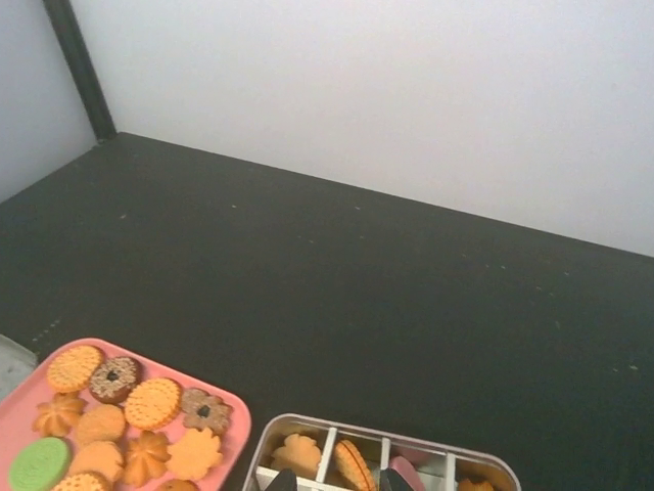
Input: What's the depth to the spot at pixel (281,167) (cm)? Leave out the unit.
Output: 70.9
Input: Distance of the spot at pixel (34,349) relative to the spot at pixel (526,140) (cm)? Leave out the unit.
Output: 58.1
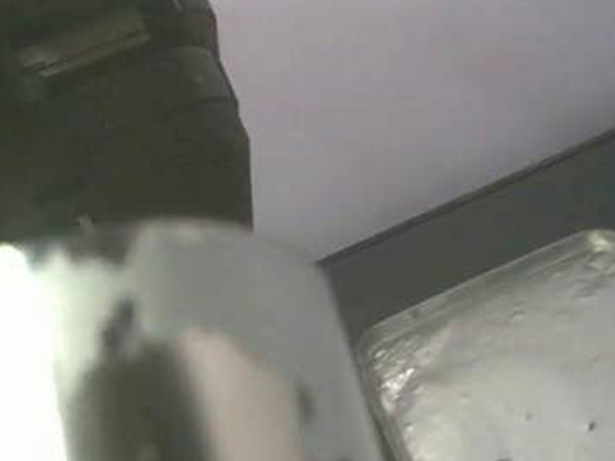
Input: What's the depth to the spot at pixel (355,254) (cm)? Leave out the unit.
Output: 62.0
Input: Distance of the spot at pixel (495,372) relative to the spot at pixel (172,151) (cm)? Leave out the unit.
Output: 41.6
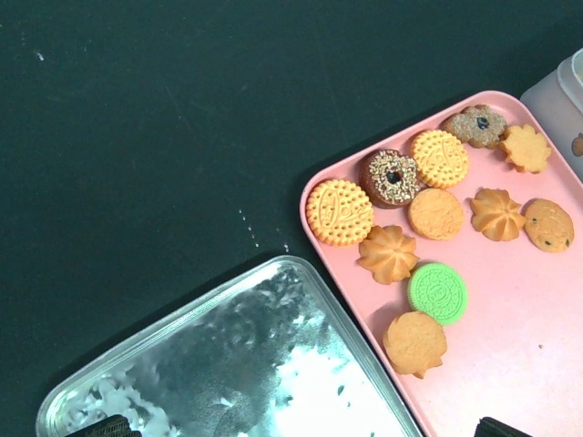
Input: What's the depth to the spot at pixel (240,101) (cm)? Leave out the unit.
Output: 30.5
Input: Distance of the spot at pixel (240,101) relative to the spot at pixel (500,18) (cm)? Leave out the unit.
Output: 26.4
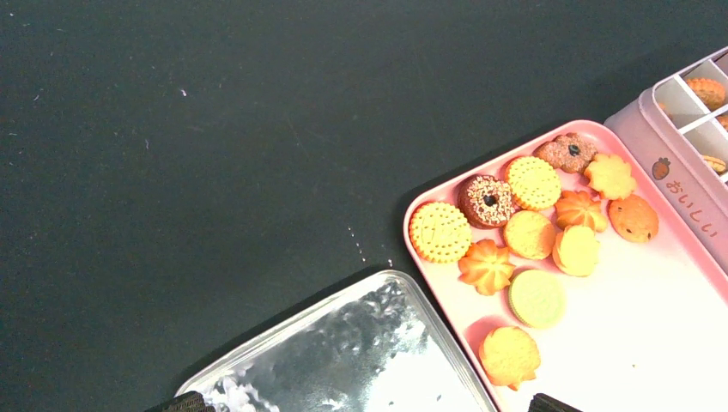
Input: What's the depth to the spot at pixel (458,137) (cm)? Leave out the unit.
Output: 33.0
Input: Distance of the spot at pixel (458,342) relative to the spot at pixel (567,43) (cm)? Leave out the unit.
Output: 31.8
